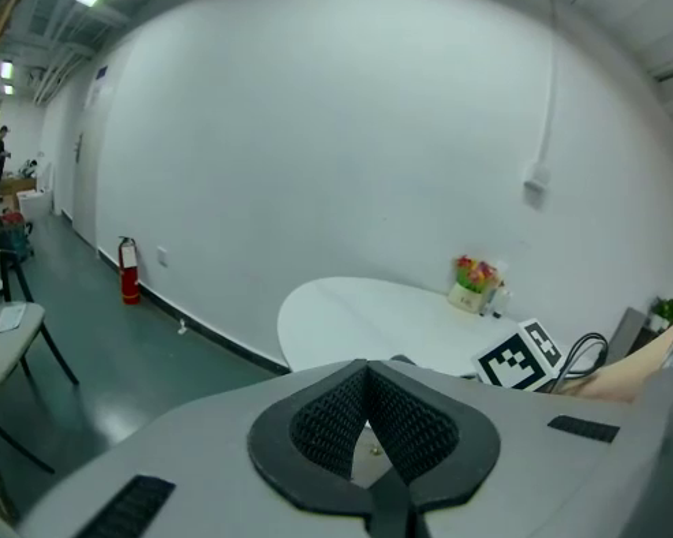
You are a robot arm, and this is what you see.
Tell me by how much point [325, 225] is farther from the camera than point [344, 333]. (in inches) Roughly is fine. Just the number.
Answer:
15
what depth is point [350, 253] at
(in inches) Roughly is fine. Just the number.
Answer:
32
What's the distance from my viewpoint to point [208, 268] in inches? Roughly is fine. Just the number.
Answer:
40
what's the real distance point [208, 268] to point [344, 333]
(in inches) Roughly is fine. Just the number.
Answer:
37
Okay, how far behind point [440, 271] does point [234, 288] sit in inches? Roughly is fine. Just the number.
Answer:
11
Give me the range from the camera to point [305, 202]. (in inches) Roughly is fine. Just the number.
Answer:
32
